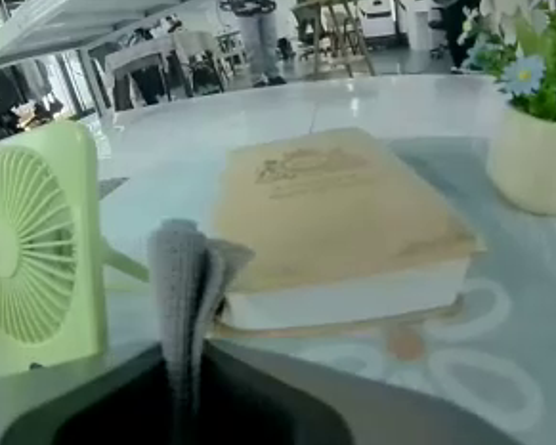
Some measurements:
For this image, determine the depth of point (306, 396). In cm, please. Reply in plain English.
Maybe 7.2 centimeters.
Which has more distance from the camera: the green fan seen at (29, 247) or the grey cloth seen at (182, 285)? Reply in plain English.
Farther: the green fan
Compare point (402, 178) with point (18, 102): which one is closer to the camera? Reply in plain English.
It's point (402, 178).
Is the tan book seen at (333, 218) nearer the camera than point (249, 25), or is it the reverse? Reply in plain English.
That would be the tan book seen at (333, 218).
Range to point (14, 277)? In cm, please. Reply in plain English.
I'd estimate 11.4 centimeters.
does the camera sit more than 31 centimeters from point (367, 188)
Answer yes or no.
no
Quick check: how far is the tan book seen at (333, 218) from the green fan seen at (29, 247)? In cm, please. Reply in plain English.
Roughly 18.1 centimeters in a straight line.
depth from camera for point (69, 205)
In cm, please. Reply in plain English.
Point (69, 205) sits about 10.9 centimeters away.
